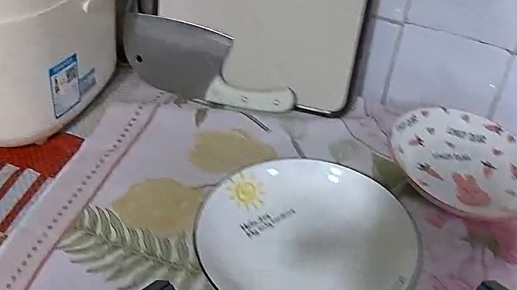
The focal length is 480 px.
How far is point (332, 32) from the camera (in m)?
0.56
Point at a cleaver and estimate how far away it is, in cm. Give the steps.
Pixel: (179, 58)
Opposite edges: (200, 100), (217, 31)
Apparent span = √((217 - 200)² + (100 - 31)²) = 71 px
Physical span ≈ 9.1 cm
Depth = focal length × physical span / apparent span = 480 × 9.1 / 71 = 61.5 cm
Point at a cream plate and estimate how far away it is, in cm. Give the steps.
Pixel: (307, 245)
Opposite edges: (195, 227), (420, 263)
Apparent span = √((420 - 195)² + (263 - 227)²) = 228 px
Physical span ≈ 21.1 cm
Depth = focal length × physical span / apparent span = 480 × 21.1 / 228 = 44.4 cm
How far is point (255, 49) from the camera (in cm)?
58.3
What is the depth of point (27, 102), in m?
0.44
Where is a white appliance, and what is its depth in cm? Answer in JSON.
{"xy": [16, 14], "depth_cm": 37.8}
